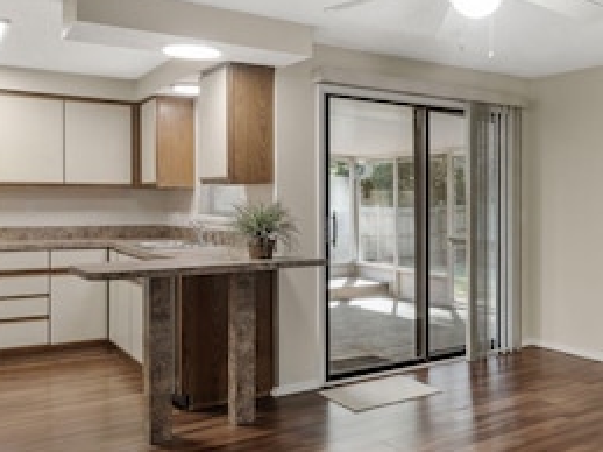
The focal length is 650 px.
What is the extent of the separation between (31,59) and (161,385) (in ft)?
10.3

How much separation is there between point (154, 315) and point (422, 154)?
2555mm

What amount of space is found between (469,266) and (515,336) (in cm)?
91

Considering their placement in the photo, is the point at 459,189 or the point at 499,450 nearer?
the point at 499,450

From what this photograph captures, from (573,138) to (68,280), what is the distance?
4.51m

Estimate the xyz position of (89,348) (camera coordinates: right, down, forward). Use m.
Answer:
(-1.83, 1.08, 6.22)

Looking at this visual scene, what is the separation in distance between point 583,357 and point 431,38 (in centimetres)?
289

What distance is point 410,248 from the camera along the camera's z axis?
5961 millimetres

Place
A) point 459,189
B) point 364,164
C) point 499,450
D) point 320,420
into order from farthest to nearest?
1. point 364,164
2. point 459,189
3. point 320,420
4. point 499,450

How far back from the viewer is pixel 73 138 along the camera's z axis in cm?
625

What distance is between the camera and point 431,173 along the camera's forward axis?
5.32 metres

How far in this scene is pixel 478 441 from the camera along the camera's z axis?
3.46 meters

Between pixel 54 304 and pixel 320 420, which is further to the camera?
pixel 54 304

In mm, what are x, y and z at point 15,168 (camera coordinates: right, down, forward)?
(-2395, -500, 6040)

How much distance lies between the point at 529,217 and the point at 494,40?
6.28 ft

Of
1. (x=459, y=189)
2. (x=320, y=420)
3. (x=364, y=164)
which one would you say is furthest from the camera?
(x=364, y=164)

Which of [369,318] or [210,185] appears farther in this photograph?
[369,318]

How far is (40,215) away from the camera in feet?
21.2

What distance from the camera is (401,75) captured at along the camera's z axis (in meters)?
4.91

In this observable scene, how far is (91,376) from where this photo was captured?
523 centimetres

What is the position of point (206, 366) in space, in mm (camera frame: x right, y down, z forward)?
(-576, 902, 4369)

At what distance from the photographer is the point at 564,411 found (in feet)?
12.7

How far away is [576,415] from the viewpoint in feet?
12.4
